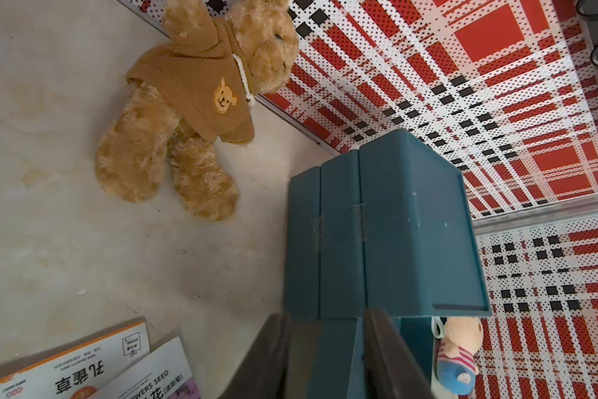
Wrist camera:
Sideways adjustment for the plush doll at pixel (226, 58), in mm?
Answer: That's 114 millimeters to the left.
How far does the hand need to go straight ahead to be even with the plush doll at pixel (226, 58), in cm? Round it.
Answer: 31 centimeters along the approach axis.
